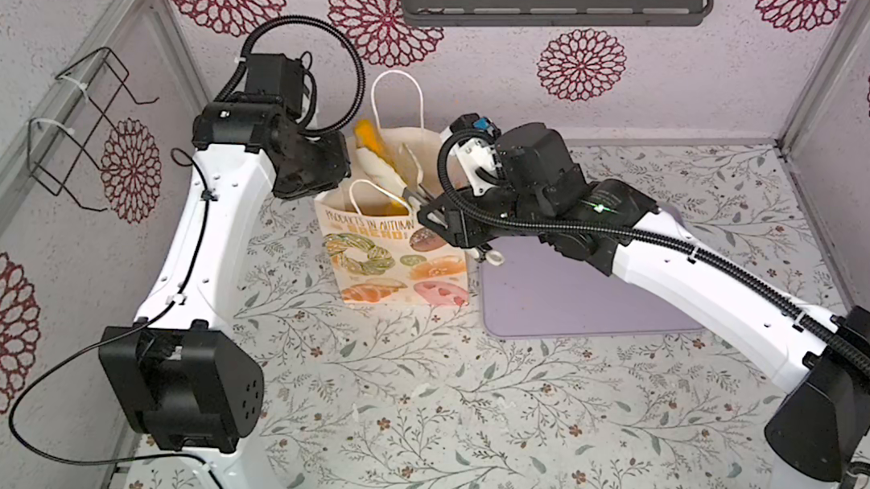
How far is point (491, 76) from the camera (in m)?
1.161
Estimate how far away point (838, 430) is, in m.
0.448
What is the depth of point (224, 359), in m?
0.462
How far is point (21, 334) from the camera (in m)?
0.743
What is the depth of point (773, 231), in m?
1.102
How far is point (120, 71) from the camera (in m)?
0.866
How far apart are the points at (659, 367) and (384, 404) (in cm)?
42.7
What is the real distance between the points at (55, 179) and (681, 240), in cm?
73.0
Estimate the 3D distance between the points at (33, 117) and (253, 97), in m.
0.333
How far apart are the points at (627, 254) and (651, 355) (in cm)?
47.5
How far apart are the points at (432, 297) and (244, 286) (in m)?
0.328
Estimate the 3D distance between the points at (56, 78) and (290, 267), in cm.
44.4
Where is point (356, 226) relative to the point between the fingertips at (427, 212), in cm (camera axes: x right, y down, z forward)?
-10.1, 2.0, 5.2
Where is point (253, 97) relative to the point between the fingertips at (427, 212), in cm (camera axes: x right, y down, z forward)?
-17.5, -12.5, -12.2
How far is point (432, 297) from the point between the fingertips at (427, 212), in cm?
27.8
